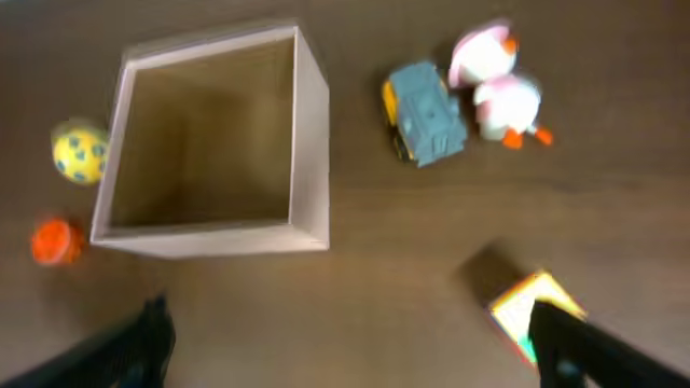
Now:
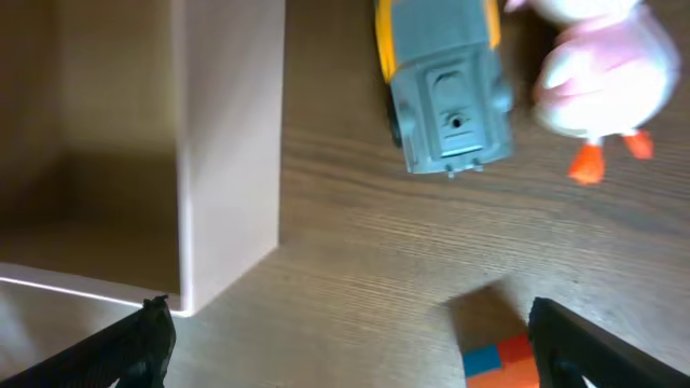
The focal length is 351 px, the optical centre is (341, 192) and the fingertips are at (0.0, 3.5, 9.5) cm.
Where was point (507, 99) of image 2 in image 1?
[457, 106]
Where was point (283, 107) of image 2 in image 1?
[329, 151]
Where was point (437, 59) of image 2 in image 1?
[417, 90]
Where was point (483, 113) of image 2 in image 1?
[445, 111]
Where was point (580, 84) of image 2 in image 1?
[492, 100]
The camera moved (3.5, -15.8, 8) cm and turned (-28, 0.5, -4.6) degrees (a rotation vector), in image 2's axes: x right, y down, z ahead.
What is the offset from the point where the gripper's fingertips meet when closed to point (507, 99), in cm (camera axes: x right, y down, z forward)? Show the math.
Match in image 1: (457, 106)
Lens distortion: small
Without the rotation = (457, 106) rotated by (28, -0.5, 4.6) degrees = (503, -106)
Shift in y = -106 - 99 = -205 px
Pixels from centre = -106 - 192 = -298 px
Depth = (focal length * move down - pixels from centre * move ahead) / shift = (351 * (-15.8) - (-298) * 8) / (-205) = (-5545.8 - (-2384)) / (-205) = -3161.8 / (-205) = 15.4 cm
Right of the camera = (x - centre x) * depth / focal length = (507 - 341) * 15.4 / 351 = 7.3 cm
Down from the camera = (y - centre y) * depth / focal length = (99 - 192) * 15.4 / 351 = -4.1 cm
Offset = (right, down, depth) - fingertips = (7.3, -4.1, 15.4) - (0.0, 3.5, 9.5) = (7.3, -7.6, 5.9) cm
Would closing now pinch that exact spot? no
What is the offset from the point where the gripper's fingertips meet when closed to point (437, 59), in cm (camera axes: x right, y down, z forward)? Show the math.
Match in image 1: (417, 90)
Lens distortion: small
Without the rotation = (417, 90) rotated by (28, -0.5, 4.6) degrees = (457, -138)
Shift in y = -138 - 59 = -197 px
Pixels from centre = -138 - 192 = -330 px
Depth = (focal length * move down - pixels from centre * move ahead) / shift = (351 * (-15.8) - (-330) * 8) / (-197) = (-5545.8 - (-2640)) / (-197) = -2905.8 / (-197) = 14.8 cm
Right of the camera = (x - centre x) * depth / focal length = (437 - 341) * 14.8 / 351 = 4.0 cm
Down from the camera = (y - centre y) * depth / focal length = (59 - 192) * 14.8 / 351 = -5.6 cm
Offset = (right, down, depth) - fingertips = (4.0, -5.6, 14.8) - (0.0, 3.5, 9.5) = (4.0, -9.1, 5.3) cm
Would closing now pinch that exact spot? no
